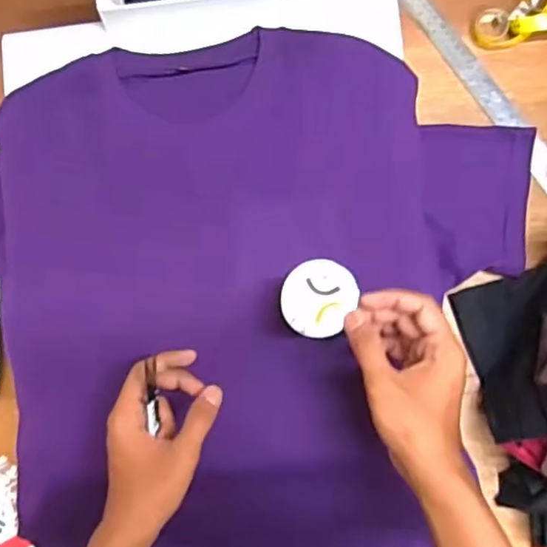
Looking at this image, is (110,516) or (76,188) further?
(76,188)

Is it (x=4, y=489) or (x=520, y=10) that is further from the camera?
(x=520, y=10)

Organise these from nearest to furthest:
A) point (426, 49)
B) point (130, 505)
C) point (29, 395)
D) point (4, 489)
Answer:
point (130, 505) < point (29, 395) < point (4, 489) < point (426, 49)

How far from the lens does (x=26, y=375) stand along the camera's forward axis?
555 mm

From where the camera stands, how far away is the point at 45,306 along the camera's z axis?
0.56 metres

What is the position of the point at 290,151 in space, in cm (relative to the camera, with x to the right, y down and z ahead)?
(1.3, -11.8, 57.6)

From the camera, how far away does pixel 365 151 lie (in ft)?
1.89

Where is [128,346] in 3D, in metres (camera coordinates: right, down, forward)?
(-0.154, 0.077, 0.580)

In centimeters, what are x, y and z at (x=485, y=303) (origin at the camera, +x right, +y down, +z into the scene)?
(22.6, 3.5, 67.5)

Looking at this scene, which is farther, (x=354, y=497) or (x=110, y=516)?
(x=354, y=497)

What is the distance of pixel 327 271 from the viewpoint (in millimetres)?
478

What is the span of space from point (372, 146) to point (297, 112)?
8.0 centimetres

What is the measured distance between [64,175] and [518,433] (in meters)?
0.52

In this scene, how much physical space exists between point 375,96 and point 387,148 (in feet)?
0.17

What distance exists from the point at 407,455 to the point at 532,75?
495 mm

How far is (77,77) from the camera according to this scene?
1.887 ft

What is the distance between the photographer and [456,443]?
424mm

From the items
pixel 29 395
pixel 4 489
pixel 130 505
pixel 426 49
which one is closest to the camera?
pixel 130 505

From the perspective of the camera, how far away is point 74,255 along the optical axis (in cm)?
55.8

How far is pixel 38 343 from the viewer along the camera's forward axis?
556 millimetres

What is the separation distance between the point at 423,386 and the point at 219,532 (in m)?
0.38

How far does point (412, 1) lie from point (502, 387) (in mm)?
446

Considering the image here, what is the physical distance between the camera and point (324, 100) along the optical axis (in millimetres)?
578
